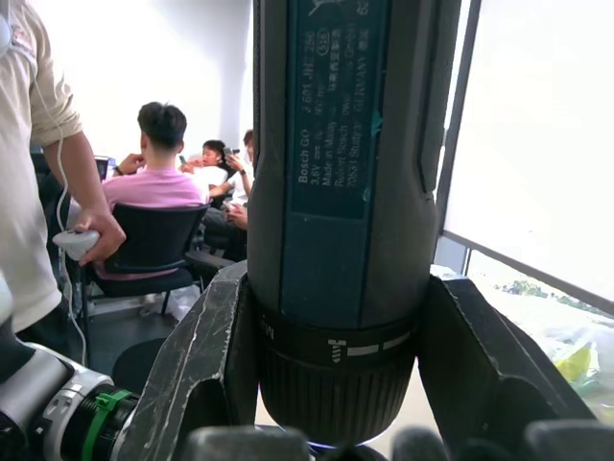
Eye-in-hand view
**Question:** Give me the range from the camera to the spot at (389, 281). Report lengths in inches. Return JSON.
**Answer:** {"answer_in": 2.7}

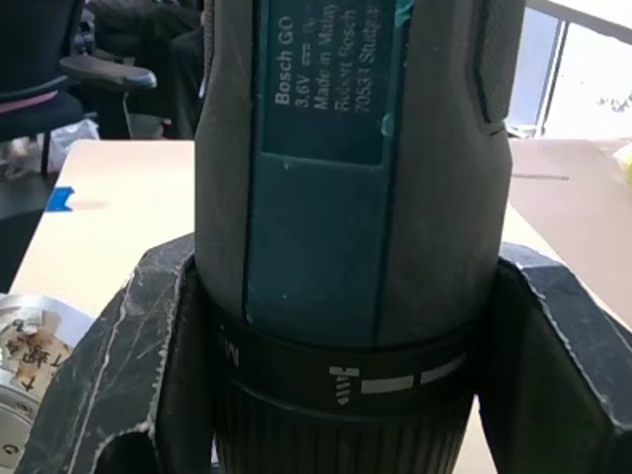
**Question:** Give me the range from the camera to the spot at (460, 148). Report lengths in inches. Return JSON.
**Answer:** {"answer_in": 2.5}

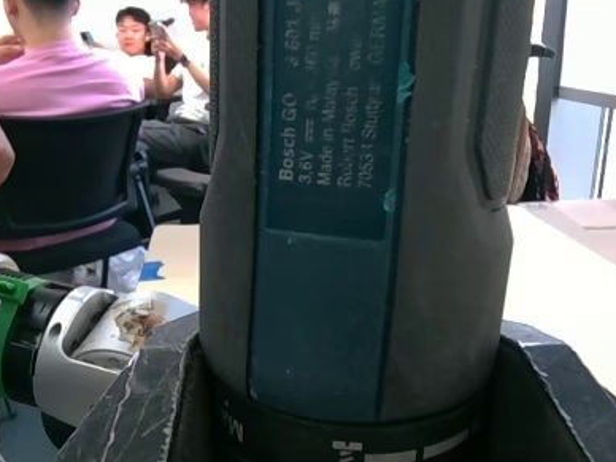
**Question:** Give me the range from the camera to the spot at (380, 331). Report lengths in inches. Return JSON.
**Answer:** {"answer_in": 2.6}

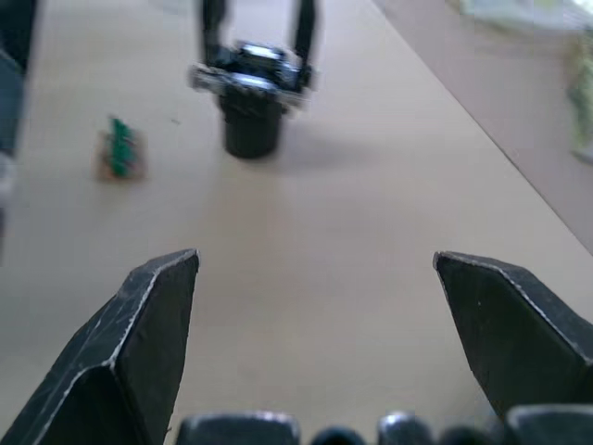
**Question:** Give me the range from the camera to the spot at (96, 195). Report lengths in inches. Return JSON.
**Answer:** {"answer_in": 9.0}

